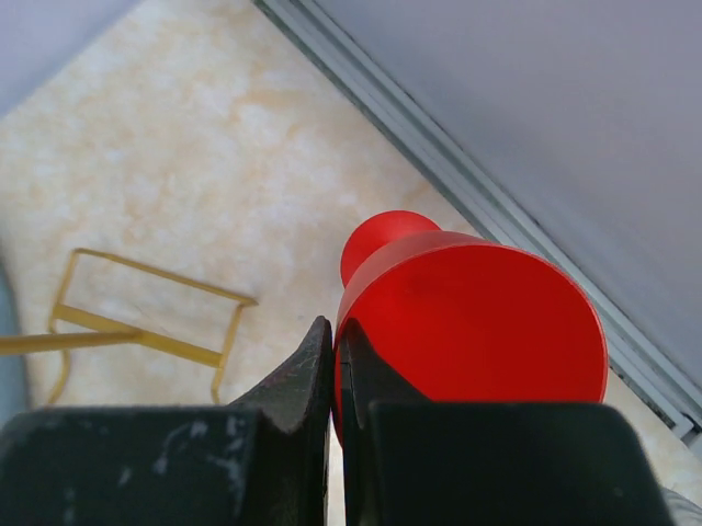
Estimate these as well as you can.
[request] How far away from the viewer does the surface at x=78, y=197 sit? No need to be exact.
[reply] 40 centimeters
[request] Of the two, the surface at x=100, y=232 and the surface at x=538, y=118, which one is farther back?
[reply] the surface at x=100, y=232
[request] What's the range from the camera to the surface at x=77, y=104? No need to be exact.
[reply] 41 centimeters
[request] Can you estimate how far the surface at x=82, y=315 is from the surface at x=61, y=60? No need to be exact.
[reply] 25 centimeters
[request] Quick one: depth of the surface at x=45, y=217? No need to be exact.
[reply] 40 centimeters
